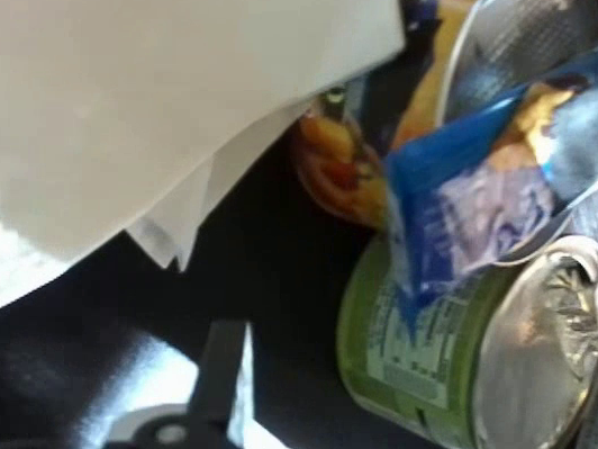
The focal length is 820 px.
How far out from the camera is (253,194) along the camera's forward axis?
0.250 m

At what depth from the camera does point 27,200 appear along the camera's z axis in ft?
0.630

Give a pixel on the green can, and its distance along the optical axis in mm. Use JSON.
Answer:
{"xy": [479, 350], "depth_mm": 245}

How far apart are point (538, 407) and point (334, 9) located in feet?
0.504

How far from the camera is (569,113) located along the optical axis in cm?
22.0

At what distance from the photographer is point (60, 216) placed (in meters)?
0.196

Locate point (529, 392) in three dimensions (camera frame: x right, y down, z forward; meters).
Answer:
(0.078, 0.057, 0.276)

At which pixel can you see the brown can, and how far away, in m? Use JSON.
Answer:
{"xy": [524, 25], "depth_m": 0.223}

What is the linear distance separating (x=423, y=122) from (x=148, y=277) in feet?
0.285

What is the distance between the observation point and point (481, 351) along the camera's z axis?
0.245m

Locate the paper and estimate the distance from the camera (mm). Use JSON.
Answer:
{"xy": [102, 8], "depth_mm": 196}

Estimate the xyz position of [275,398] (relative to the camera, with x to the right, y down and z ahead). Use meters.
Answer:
(-0.008, 0.058, 0.275)

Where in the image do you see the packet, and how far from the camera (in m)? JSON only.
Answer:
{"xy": [529, 167], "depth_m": 0.215}

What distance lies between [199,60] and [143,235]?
0.050 m

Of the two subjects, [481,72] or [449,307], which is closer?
[481,72]

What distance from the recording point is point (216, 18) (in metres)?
0.212

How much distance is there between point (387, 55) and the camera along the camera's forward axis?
0.708 ft

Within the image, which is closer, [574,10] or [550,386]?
[574,10]

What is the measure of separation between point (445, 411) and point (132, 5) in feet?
0.491

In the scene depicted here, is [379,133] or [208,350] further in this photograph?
[379,133]

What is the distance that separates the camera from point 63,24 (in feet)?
0.626
